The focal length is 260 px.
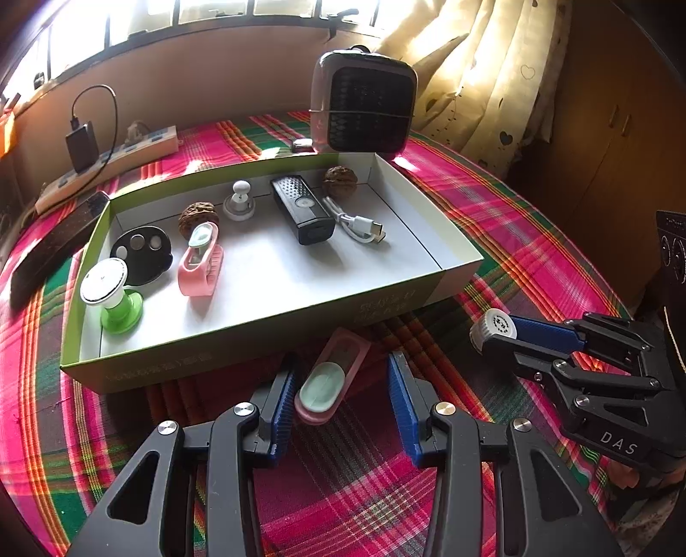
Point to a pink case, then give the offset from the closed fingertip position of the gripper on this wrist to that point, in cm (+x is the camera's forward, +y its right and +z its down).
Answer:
(329, 379), offset (-2.7, -0.5, 0.1)

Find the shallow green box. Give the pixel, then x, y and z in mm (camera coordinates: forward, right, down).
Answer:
[257, 339], at (109, -37, 21)

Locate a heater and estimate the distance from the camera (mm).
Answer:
(365,112), 228 mm

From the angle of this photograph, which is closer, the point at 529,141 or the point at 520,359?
the point at 520,359

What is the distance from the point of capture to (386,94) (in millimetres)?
219

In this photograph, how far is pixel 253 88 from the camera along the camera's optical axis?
37.4 centimetres

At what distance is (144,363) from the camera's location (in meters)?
0.087

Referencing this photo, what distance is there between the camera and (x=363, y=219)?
181 millimetres

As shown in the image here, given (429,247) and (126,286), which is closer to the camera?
(126,286)

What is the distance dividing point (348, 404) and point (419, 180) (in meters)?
0.257

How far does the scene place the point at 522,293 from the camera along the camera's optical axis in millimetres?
188

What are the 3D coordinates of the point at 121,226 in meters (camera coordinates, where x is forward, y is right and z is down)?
(0.155, -0.181, -0.053)

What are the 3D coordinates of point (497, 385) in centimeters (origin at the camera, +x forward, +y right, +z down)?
(13.4, 9.3, 5.7)

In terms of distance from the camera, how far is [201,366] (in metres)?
0.108

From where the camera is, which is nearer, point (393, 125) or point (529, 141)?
point (393, 125)

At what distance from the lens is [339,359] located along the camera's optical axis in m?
0.113

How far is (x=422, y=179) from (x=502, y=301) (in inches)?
6.97

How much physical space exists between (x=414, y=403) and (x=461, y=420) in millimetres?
18

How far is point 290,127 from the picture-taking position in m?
0.354

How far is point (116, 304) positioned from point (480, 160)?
97.6 centimetres

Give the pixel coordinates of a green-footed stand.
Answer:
[113, 300]
